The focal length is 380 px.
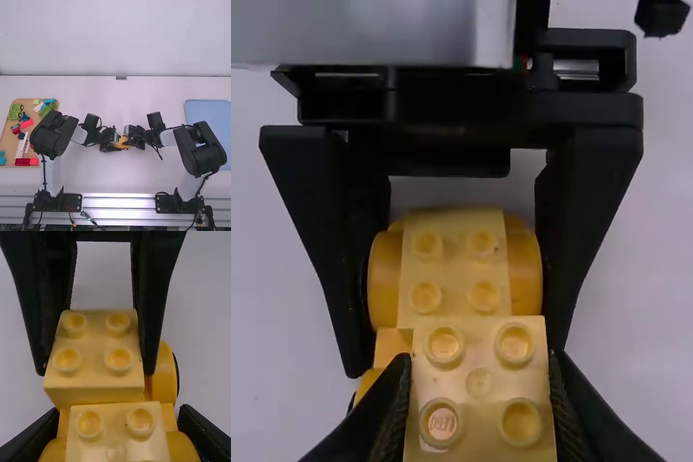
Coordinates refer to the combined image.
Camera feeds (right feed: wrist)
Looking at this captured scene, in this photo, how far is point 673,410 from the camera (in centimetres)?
12.6

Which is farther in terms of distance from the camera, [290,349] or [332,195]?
[290,349]

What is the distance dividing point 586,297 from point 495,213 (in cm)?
6.2

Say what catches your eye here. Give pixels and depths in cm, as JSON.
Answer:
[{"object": "pale yellow brick", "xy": [455, 270], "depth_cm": 10.6}]

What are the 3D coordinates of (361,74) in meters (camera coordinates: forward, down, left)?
(0.100, -0.041, 0.026)

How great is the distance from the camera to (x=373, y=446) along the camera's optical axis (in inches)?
2.46

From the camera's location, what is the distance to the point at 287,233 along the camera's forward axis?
0.549 feet

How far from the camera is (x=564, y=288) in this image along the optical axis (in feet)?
0.365

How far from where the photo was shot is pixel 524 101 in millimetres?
97

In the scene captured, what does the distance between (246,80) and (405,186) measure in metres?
0.124

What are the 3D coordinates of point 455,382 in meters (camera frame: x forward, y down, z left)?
(0.086, 0.035, 0.001)

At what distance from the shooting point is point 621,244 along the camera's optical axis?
0.529 ft

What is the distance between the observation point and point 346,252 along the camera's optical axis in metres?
0.110

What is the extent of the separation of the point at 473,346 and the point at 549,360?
0.062 feet

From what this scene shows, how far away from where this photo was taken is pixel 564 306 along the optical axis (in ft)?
0.373

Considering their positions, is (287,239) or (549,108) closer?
(549,108)

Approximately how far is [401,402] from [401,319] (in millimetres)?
26

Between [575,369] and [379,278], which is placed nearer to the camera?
[575,369]
